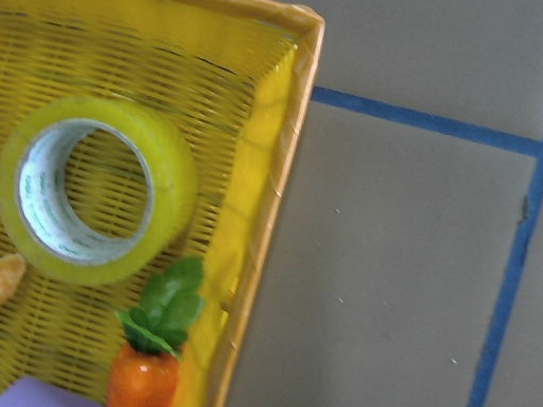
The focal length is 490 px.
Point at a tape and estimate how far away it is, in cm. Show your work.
Location: (61, 246)
Edges: (88, 283), (104, 100)
Apparent size = sqrt((104 - 88)^2 + (283 - 100)^2) = 184 px
True size: about 10.6 cm
Distance from the camera = focal length * true size / apparent size = 490 * 10.6 / 184 = 28.2 cm
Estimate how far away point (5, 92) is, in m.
0.337
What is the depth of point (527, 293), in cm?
29.9
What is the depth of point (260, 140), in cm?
28.0
